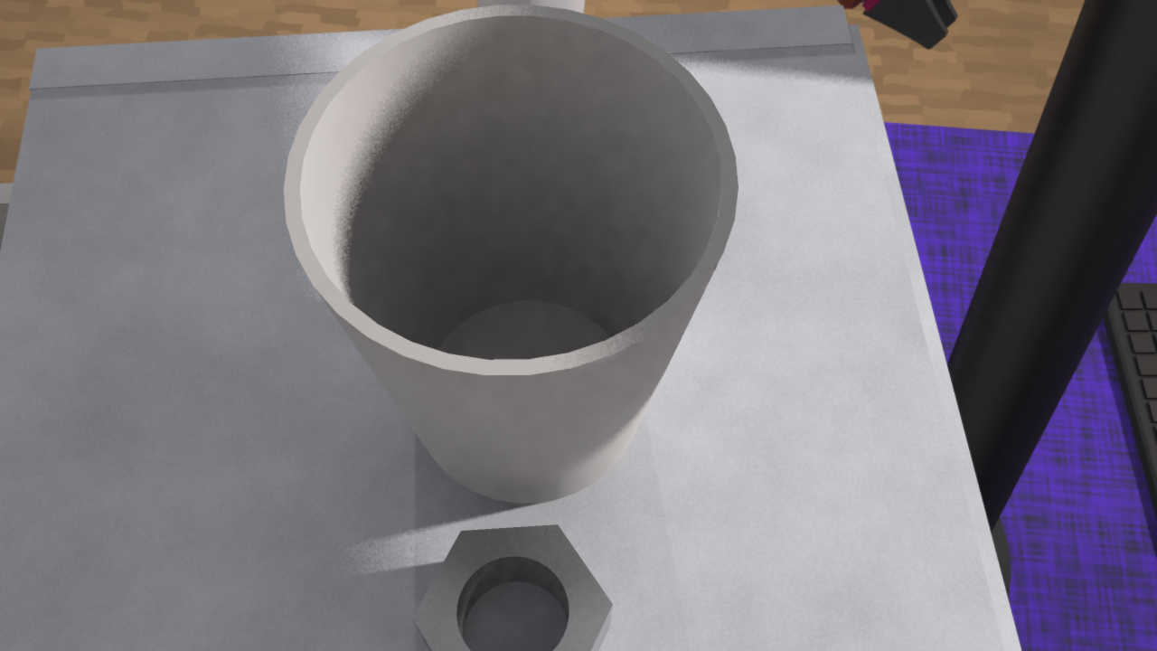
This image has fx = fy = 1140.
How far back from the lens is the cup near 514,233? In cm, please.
The estimated depth of the cup near 514,233 from the camera is 28.7 cm.
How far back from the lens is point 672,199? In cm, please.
The estimated depth of point 672,199 from the camera is 24.5 cm.
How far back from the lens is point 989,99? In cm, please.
The estimated depth of point 989,99 from the camera is 203.2 cm.
